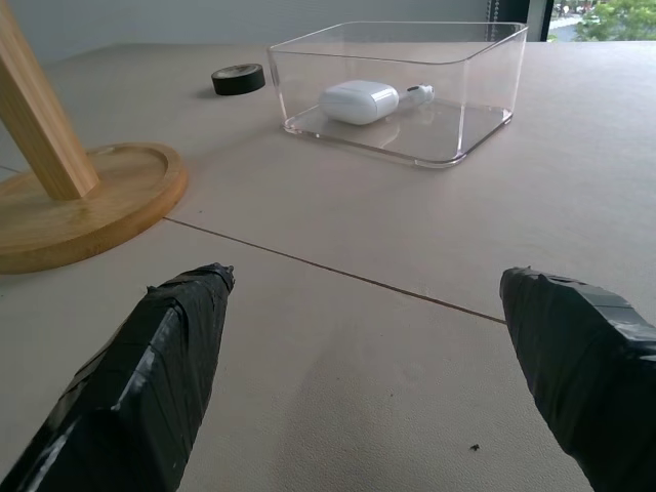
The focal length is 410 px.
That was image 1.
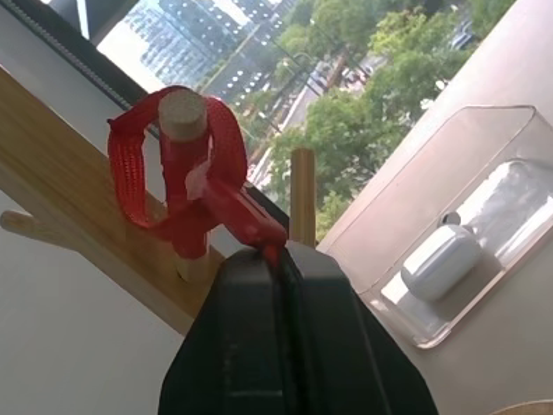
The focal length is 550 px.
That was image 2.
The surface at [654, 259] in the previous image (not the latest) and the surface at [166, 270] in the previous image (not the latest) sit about 21.4 cm from each other.
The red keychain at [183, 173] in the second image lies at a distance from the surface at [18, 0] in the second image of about 60.1 cm.
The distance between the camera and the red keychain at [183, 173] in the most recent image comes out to 11.0 cm.
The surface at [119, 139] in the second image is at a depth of 12.3 cm.
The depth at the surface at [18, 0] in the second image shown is 59.6 cm.
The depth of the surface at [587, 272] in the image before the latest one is 15.9 cm.
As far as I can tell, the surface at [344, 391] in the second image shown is 6.3 cm from the camera.
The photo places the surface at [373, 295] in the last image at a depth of 41.0 cm.
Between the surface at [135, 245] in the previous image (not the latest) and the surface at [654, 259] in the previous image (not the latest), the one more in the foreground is the surface at [654, 259] in the previous image (not the latest).
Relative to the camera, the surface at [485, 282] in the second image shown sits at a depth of 36.9 cm.
